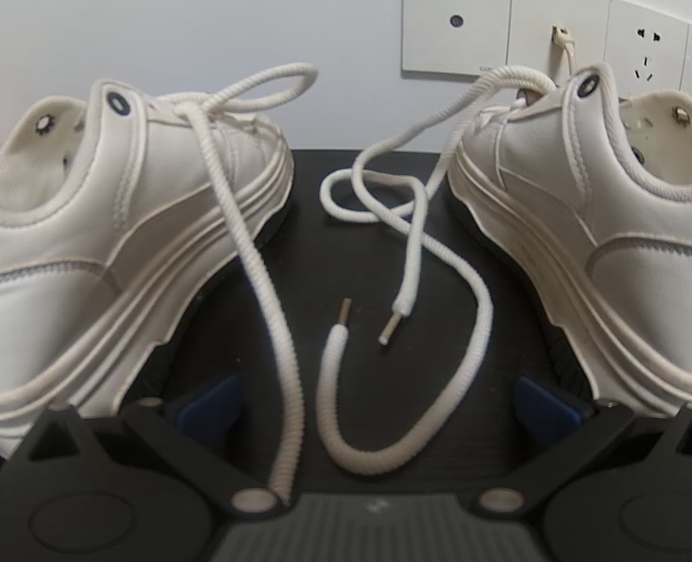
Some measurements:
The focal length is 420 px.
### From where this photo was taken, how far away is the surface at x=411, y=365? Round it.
Somewhere near 18 centimeters.

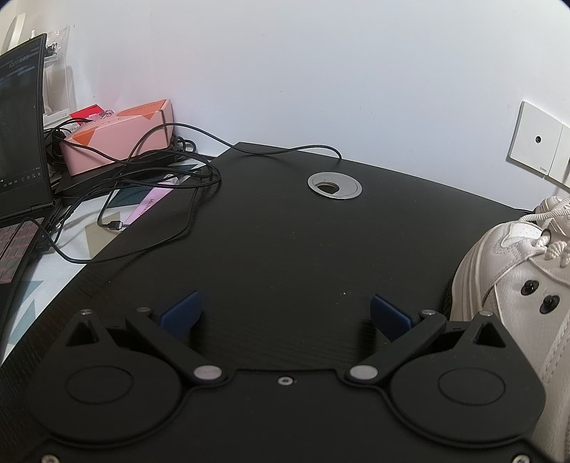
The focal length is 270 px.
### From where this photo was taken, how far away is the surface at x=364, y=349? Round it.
Somewhere near 14 centimeters.

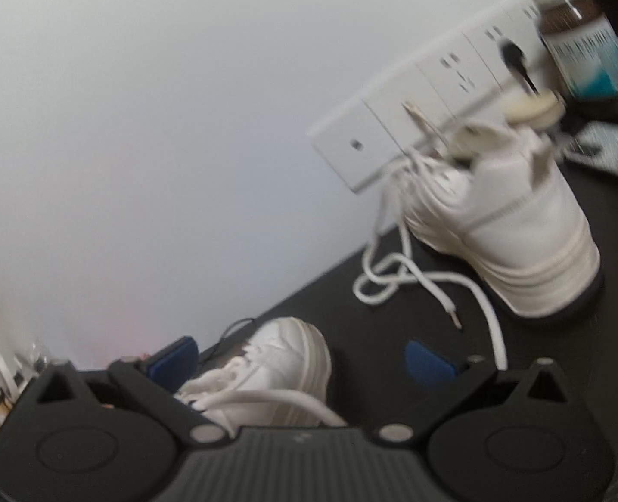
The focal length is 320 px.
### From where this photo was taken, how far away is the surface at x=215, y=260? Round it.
Somewhere near 49 centimeters.

